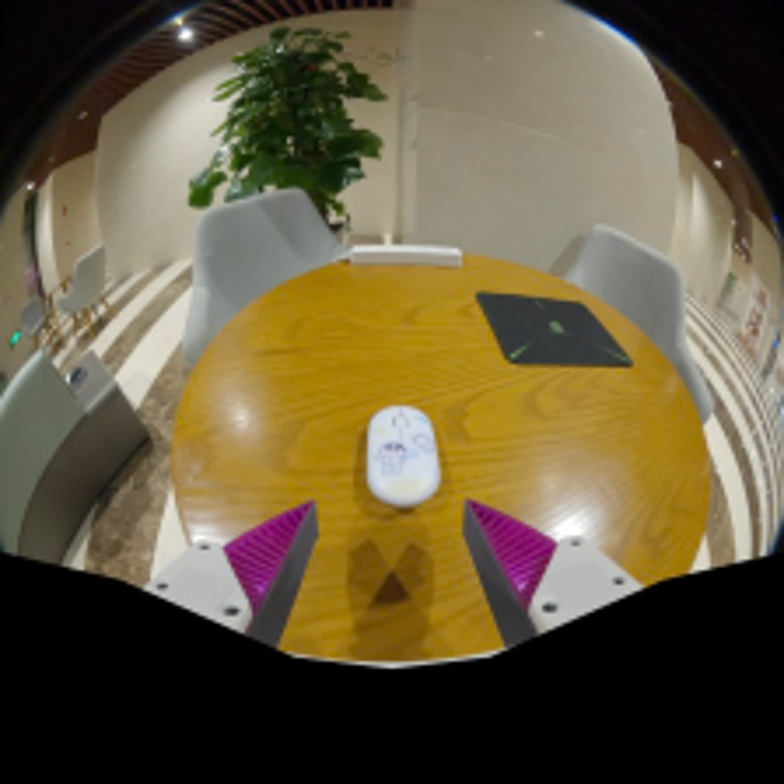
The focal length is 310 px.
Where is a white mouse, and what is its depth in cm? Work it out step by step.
Position in the image: (404, 470)
Opposite edges: (369, 456), (435, 456)
Apparent span = 435 - 369 = 66 px
Real span ~ 5.5 cm
Depth = focal length * real span / apparent span = 310 * 5.5 / 66 = 25.8 cm
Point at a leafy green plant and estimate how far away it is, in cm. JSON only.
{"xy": [323, 148], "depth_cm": 117.6}
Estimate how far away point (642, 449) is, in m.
0.270
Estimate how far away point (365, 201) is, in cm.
304.0
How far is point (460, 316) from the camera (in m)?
0.454
